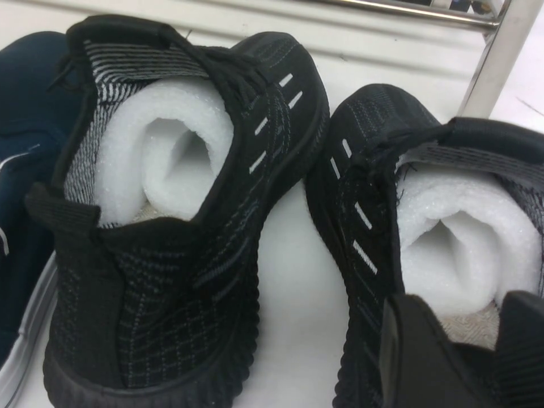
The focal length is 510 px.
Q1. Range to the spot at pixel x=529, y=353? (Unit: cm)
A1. 11.0 cm

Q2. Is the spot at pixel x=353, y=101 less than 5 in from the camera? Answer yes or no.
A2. No

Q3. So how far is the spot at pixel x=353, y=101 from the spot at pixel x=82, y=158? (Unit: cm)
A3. 17.3 cm

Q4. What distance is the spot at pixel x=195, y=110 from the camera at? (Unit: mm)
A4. 219 mm

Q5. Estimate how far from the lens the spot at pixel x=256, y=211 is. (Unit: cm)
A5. 21.8 cm

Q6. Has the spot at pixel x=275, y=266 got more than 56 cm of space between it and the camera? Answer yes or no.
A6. No

